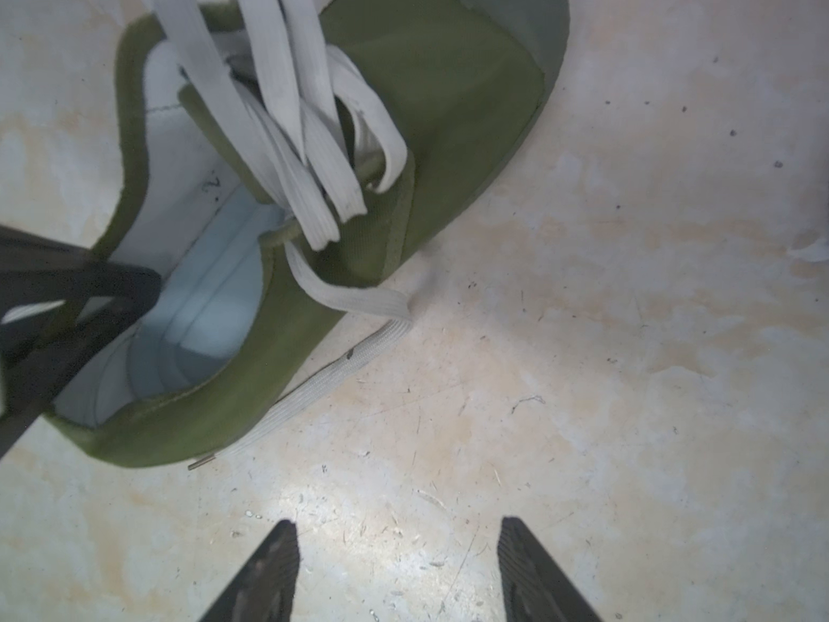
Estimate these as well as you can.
For the next grasp on the light-blue insole at x=204, y=292, shift left or shift right?
left

The olive shoe at x=427, y=93: how do the jaws need to move on all three axes to get there, in meters?
right by 0.009 metres, up by 0.098 metres, forward by 0.094 metres

Self-check: in my camera frame, up or down to aim at the light-blue insole at x=204, y=292?
up

How far away along the pointing direction is the light-blue insole at x=204, y=292 from the gripper fingertips, in meters?
~0.080 metres

